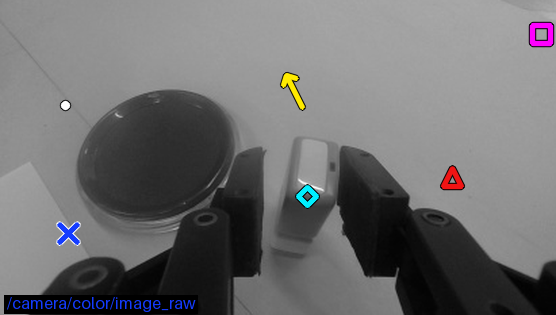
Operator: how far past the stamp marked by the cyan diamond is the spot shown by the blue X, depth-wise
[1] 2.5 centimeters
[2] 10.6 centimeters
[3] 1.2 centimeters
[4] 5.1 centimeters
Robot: 4
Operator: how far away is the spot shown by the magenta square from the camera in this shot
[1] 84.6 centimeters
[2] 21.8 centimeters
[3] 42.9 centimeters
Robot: 2
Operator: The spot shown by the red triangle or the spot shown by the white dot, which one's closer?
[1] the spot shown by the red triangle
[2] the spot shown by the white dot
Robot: 1
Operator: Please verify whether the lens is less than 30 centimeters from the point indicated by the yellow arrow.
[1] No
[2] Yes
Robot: 2
